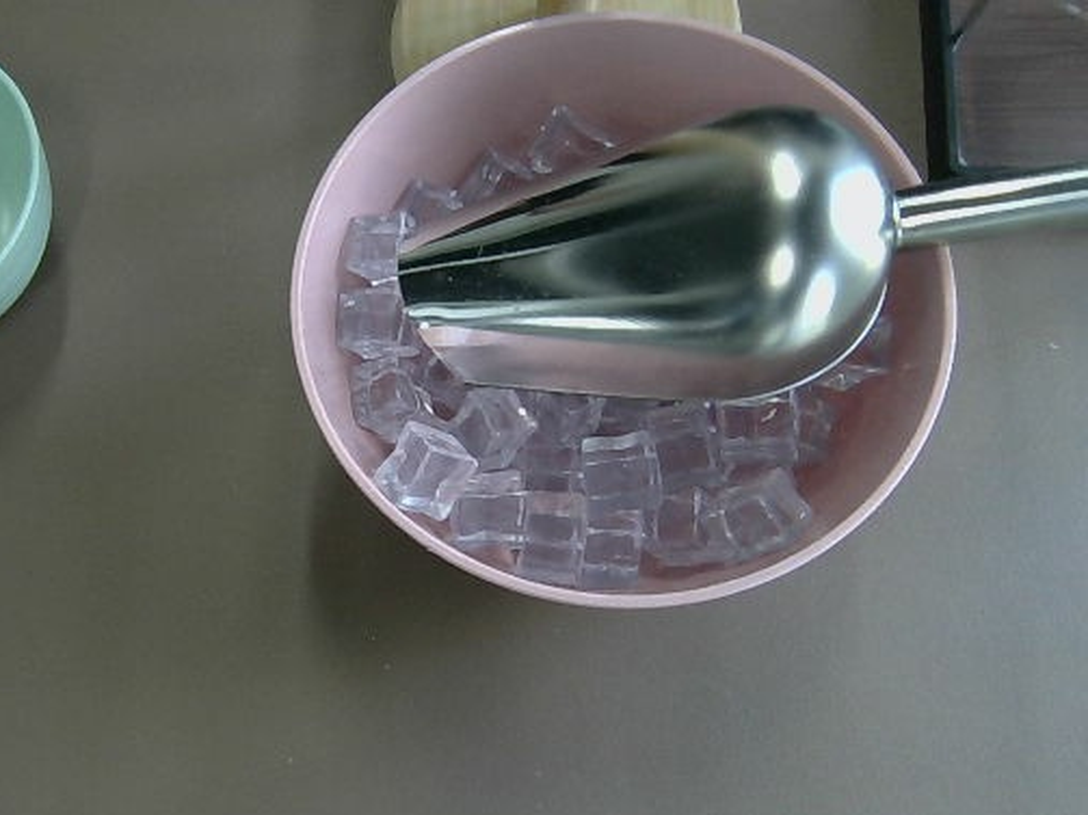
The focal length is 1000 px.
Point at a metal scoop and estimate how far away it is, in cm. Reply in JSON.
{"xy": [656, 225], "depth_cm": 29.4}
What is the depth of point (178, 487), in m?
0.398
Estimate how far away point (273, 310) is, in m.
0.415
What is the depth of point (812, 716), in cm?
35.8
